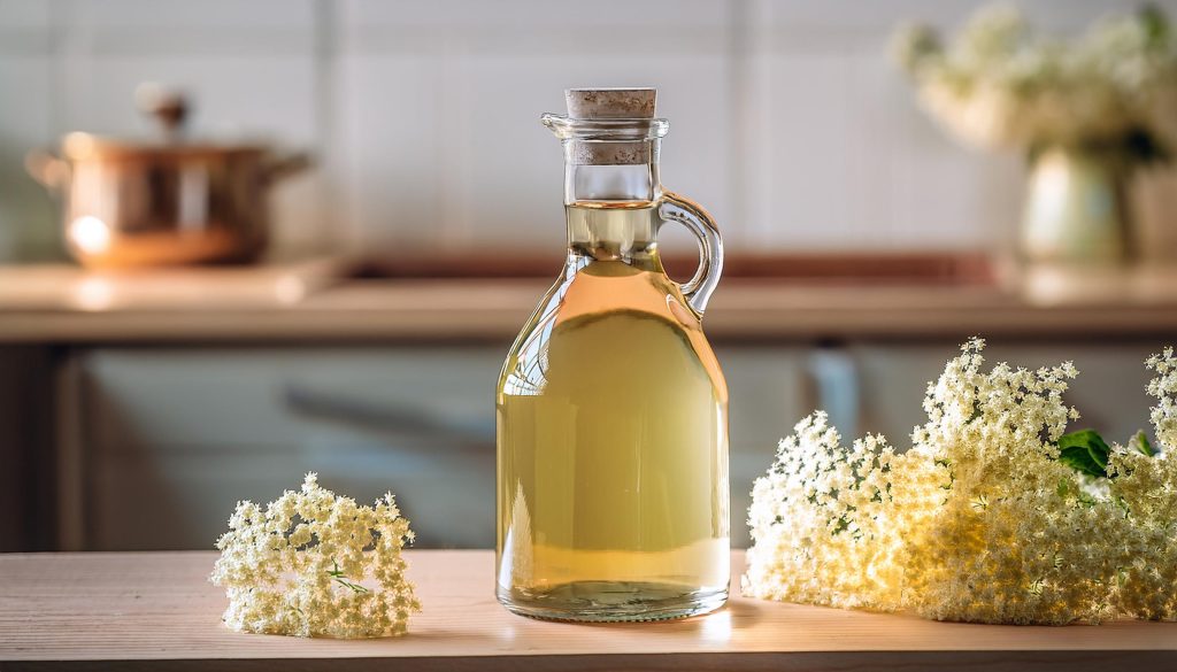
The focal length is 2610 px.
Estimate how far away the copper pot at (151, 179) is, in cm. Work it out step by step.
Opposite edges: (24, 161), (312, 161)
Real size ≈ 30.1 cm
Apparent size = 312 − 24 = 288 px
Depth = focal length × real size / apparent size = 2610 × 30.1 / 288 = 272.8 cm
